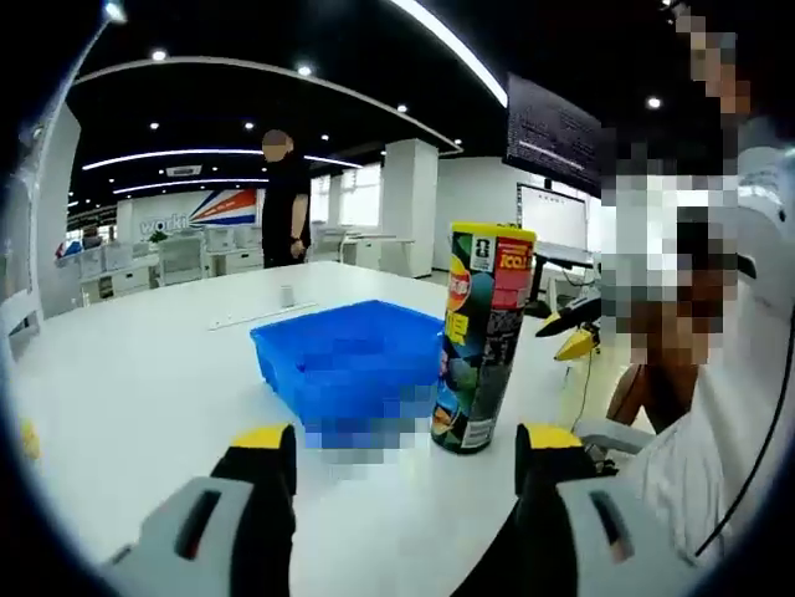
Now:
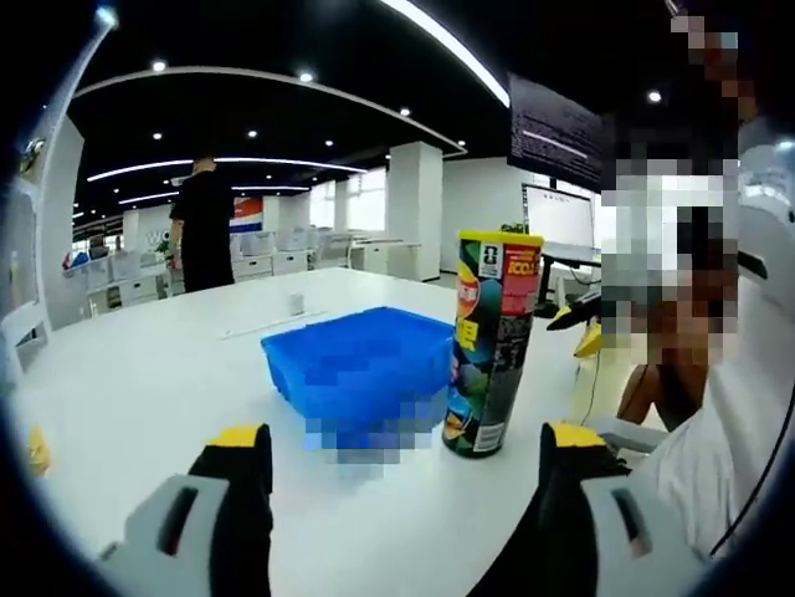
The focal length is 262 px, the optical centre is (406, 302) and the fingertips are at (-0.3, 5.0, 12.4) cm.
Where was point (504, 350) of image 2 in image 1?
[494, 345]
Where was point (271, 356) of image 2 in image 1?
[260, 347]
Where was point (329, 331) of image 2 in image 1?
[320, 324]
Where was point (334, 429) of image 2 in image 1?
[321, 425]
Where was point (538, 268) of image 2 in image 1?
[530, 264]
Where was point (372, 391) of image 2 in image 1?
[360, 385]
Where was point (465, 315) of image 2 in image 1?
[455, 308]
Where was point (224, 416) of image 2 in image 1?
[214, 408]
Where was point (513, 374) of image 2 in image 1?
[503, 370]
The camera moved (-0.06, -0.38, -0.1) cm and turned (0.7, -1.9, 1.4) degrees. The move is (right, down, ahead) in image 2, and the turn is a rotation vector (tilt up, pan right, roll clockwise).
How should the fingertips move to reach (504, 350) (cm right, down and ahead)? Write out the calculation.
Same point in image 1: (494, 345)
Lens distortion: small
Corrected for the turn = (494, 345) rotated by (-0.7, 1.9, -1.4) degrees = (505, 347)
Parallax in y = 347 - 350 = -3 px, too small to triangulate
Depth by eye: about 19.2 cm
Right of the camera: about 7.7 cm
Down from the camera: about 3.7 cm
Offset = (right, down, depth) - fingertips = (7.7, 3.7, 19.2) - (-0.3, 5.0, 12.4) = (8.0, -1.3, 6.8) cm
Between the fingers? no
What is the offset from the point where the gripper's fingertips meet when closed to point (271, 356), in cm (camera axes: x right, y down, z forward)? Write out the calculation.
Same point in image 1: (260, 347)
Lens distortion: too large to triangulate
Depth by eye: about 27.0 cm
Right of the camera: about -15.6 cm
Down from the camera: about 6.2 cm
Offset = (right, down, depth) - fingertips = (-15.6, 6.2, 27.0) - (-0.3, 5.0, 12.4) = (-15.3, 1.2, 14.6) cm
Between the fingers? no
